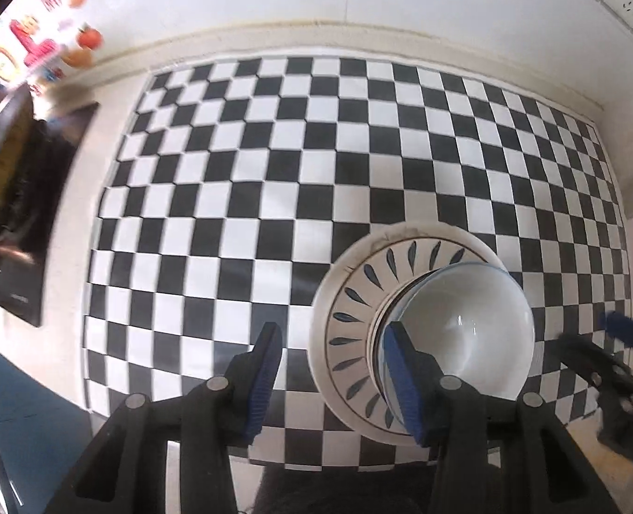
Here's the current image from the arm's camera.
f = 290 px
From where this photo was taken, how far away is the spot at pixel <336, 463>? Depth: 0.24 metres.
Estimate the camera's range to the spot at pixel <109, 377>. It's about 0.26 metres away.
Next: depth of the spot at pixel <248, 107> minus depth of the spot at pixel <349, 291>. Approximately 0.09 metres.
